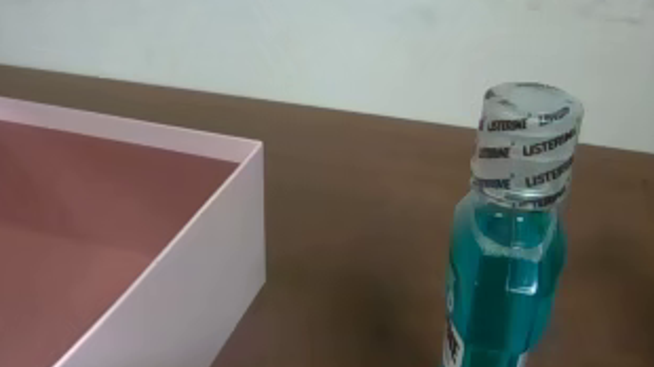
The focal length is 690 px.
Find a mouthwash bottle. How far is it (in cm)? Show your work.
Location: (507, 249)
Edges: (445, 299), (549, 315)
Size in the image = √((549 − 445)² + (315 − 299)²) = 105 px
Real size ≈ 3.4 cm
Distance from the camera = focal length × real size / size in the image = 690 × 3.4 / 105 = 22.3 cm
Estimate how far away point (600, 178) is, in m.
0.558
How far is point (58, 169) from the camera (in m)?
0.405
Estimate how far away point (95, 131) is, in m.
0.385
